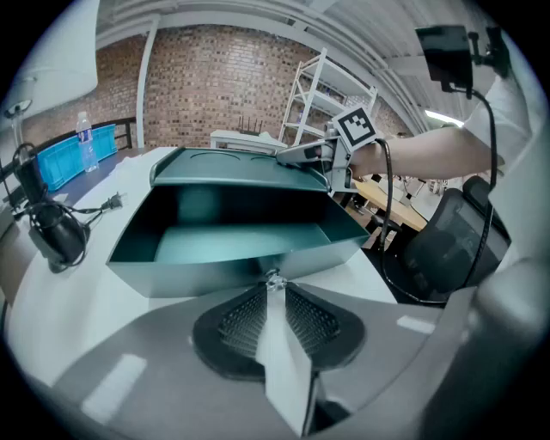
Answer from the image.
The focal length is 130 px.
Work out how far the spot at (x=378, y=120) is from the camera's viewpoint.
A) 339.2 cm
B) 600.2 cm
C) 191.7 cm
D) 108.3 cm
C) 191.7 cm
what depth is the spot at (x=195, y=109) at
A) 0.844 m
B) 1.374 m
B) 1.374 m
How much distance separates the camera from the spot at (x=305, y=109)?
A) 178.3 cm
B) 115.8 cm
B) 115.8 cm
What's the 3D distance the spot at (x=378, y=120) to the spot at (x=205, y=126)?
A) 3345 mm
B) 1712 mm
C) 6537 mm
A) 3345 mm
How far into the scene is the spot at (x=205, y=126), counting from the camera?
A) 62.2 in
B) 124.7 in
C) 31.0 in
A) 62.2 in
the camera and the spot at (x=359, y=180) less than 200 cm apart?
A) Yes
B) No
A) Yes
